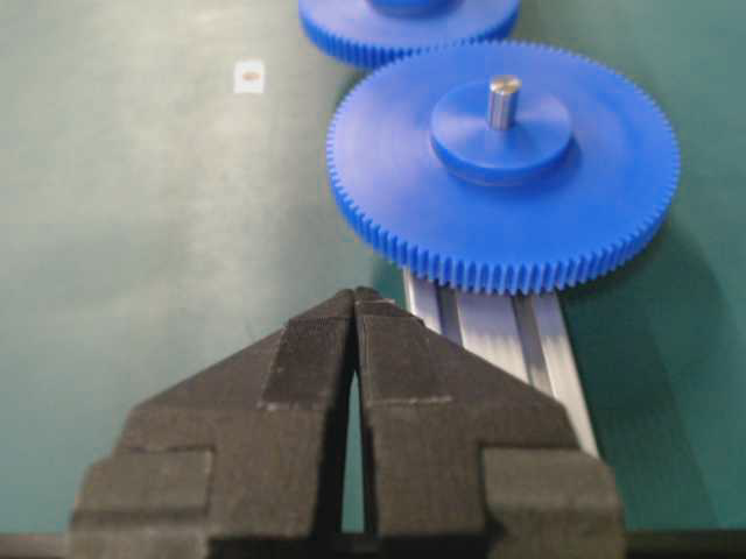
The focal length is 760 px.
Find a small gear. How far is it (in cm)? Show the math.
Pixel: (366, 34)
Edge pixels: (307, 34), (507, 34)
Apparent span = 507 - 307 = 200 px
True span ≈ 10.7 cm
Depth = focal length × true span / apparent span = 760 × 10.7 / 200 = 40.7 cm
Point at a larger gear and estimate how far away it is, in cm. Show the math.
Pixel: (565, 197)
Edge pixels: (329, 167), (678, 167)
Apparent span = 678 - 329 = 349 px
True span ≈ 14.8 cm
Depth = focal length × true span / apparent span = 760 × 14.8 / 349 = 32.2 cm
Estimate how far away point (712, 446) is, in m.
0.290
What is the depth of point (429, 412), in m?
0.087
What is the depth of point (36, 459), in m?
0.302
